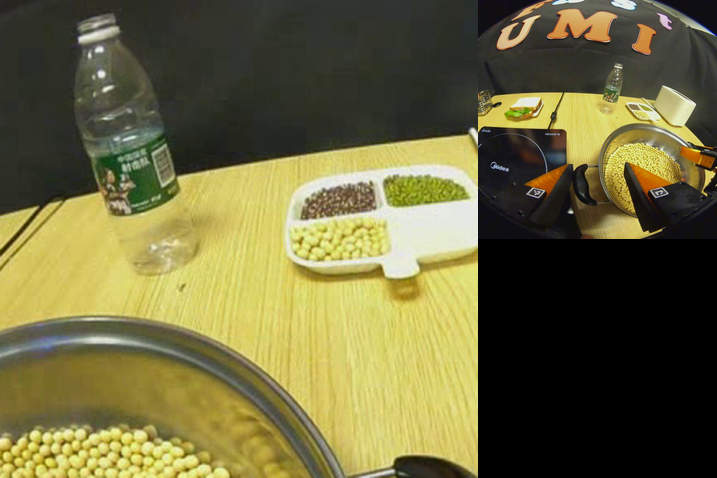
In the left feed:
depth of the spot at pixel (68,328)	23cm
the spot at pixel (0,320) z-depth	42cm
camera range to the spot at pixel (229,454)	20cm
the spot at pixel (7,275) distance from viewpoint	50cm
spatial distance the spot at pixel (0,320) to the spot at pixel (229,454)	31cm
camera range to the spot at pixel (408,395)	24cm
